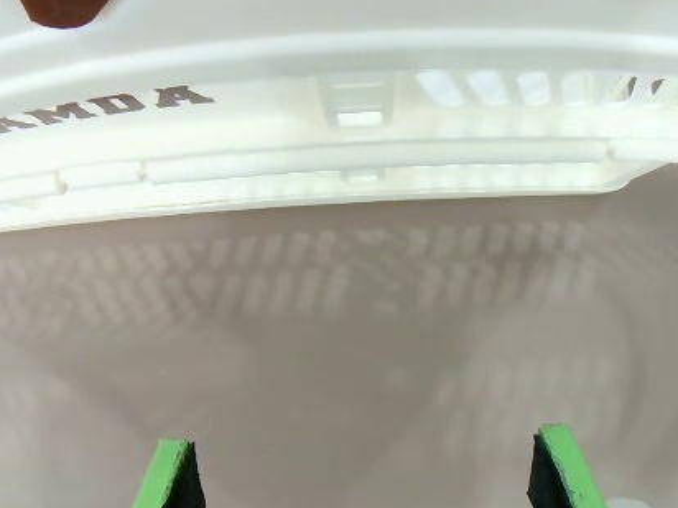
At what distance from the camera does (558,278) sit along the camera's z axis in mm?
243

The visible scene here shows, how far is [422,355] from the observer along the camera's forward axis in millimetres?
244

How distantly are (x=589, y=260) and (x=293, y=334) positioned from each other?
131mm

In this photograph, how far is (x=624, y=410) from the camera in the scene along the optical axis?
237mm

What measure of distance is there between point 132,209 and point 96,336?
2.41 inches

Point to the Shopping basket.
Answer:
(334, 92)

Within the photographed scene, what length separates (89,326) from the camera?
0.253m

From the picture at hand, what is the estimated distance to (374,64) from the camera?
0.087 metres

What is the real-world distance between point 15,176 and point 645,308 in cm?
24.9

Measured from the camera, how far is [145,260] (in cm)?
25.3

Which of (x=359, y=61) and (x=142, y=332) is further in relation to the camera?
(x=142, y=332)

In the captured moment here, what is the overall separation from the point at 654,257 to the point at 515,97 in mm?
151

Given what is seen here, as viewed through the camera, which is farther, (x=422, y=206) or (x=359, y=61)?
(x=422, y=206)

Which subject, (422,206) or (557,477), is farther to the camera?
(422,206)

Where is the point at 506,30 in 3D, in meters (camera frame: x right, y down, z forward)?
(0.023, -0.032, 0.079)

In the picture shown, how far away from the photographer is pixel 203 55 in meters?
0.082

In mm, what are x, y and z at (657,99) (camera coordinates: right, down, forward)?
(79, -40, 131)

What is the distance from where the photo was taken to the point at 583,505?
3.93 inches
